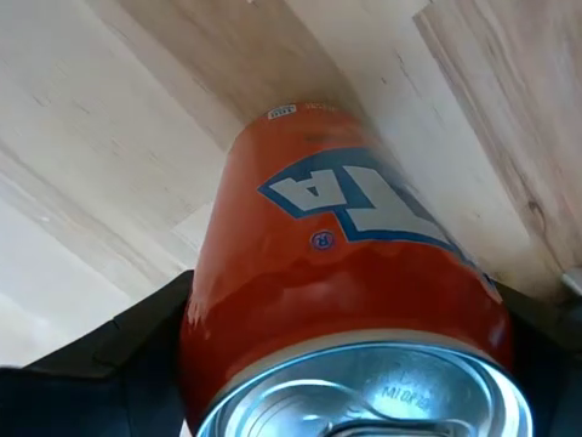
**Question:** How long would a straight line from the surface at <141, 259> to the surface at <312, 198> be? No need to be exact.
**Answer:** Around 13 cm, point to point.

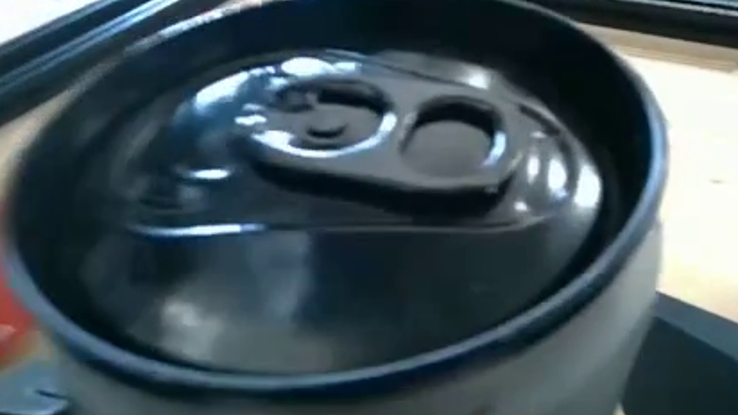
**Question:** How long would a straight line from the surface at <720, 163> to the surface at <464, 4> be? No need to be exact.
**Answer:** Around 22 cm, point to point.

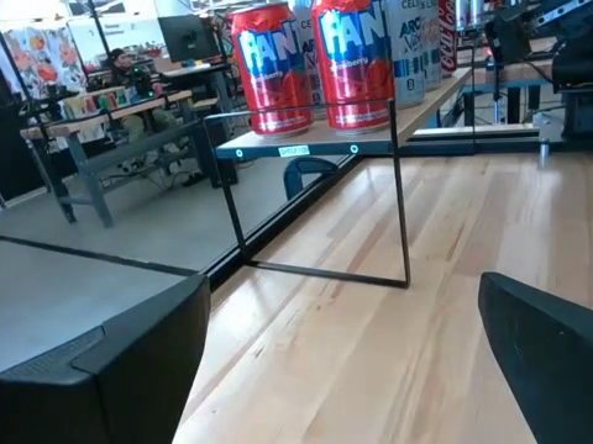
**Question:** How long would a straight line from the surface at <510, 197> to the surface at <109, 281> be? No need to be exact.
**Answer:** Around 240 cm, point to point.

